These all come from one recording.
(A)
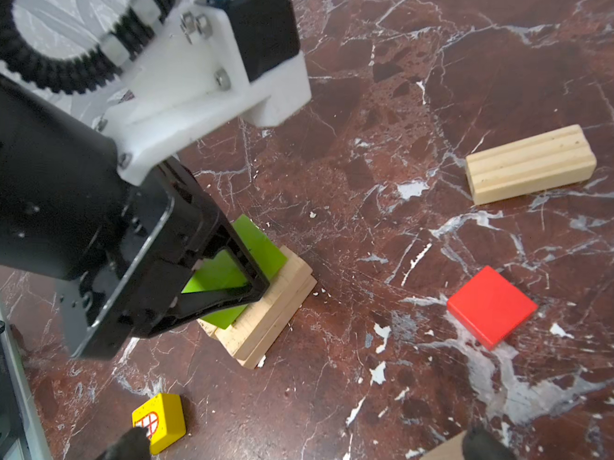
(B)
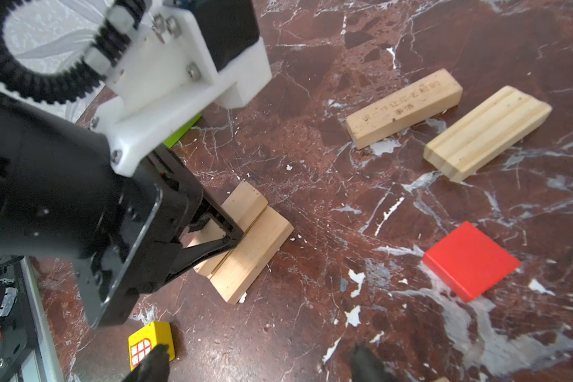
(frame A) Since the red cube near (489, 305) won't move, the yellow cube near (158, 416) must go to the right in the image to meet it.
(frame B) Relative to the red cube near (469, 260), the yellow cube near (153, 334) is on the left in the image.
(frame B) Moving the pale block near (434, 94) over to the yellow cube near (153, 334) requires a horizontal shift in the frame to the left.
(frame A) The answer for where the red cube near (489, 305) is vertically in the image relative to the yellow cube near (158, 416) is up.
